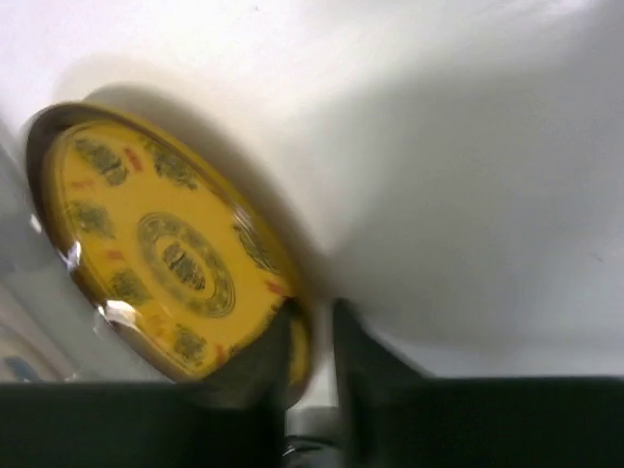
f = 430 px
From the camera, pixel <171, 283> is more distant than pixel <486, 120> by 8 cm.
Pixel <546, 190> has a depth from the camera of 9 cm.
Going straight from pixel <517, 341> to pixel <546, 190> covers 5 cm.
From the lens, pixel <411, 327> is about 13 cm away.
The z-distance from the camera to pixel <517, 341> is 11 cm.
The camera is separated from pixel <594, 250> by 9 cm.
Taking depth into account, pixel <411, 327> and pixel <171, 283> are 10 cm apart.
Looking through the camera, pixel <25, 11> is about 16 cm away.
